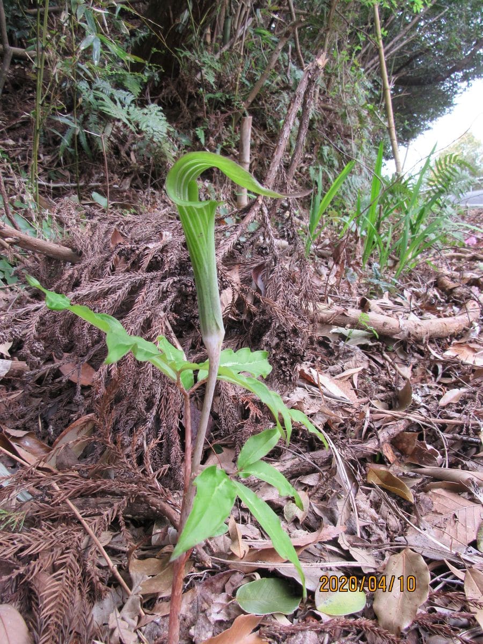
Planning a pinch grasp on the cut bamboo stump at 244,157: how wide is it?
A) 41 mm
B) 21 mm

B)

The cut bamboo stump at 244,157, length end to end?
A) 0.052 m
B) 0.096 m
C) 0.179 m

C)

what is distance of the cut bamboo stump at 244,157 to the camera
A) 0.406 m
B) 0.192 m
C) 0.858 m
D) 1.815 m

C)

